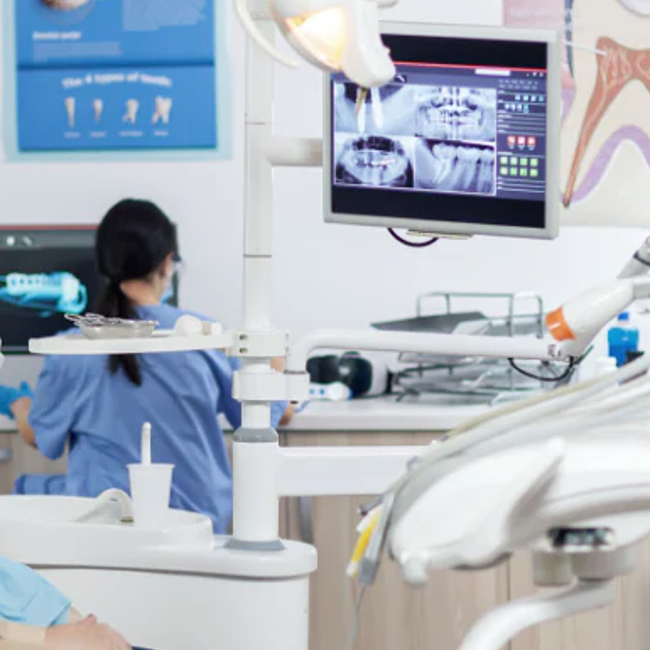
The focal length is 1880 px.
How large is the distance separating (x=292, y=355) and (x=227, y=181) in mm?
1713

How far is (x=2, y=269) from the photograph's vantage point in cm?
391

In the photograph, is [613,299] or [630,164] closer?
[613,299]

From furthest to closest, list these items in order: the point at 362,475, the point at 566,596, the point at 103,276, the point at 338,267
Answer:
1. the point at 338,267
2. the point at 103,276
3. the point at 362,475
4. the point at 566,596

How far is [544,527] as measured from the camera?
5.46ft

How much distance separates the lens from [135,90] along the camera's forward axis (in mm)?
4185

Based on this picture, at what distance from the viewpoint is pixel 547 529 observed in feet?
5.50

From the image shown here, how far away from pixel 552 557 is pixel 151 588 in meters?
0.90

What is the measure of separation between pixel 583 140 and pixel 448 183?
1514 millimetres

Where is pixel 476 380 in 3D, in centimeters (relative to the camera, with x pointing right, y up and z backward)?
(30, -11, -377)

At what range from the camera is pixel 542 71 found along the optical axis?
8.44ft

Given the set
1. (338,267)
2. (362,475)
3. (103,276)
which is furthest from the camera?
(338,267)

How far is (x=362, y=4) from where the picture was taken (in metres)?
1.98

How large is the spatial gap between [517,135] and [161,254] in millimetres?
1035

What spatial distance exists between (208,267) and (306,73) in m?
0.48

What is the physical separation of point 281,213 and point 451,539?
8.28ft

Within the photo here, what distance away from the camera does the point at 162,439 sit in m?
3.36

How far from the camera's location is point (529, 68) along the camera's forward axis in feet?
8.42

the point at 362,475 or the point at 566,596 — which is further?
the point at 362,475

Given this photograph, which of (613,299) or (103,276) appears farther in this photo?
(103,276)

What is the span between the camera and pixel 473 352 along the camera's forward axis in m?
2.44

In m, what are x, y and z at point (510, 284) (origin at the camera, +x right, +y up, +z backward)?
(0.40, 0.09, -4.07)

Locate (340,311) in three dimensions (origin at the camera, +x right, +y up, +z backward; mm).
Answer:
(33, 29, -4134)
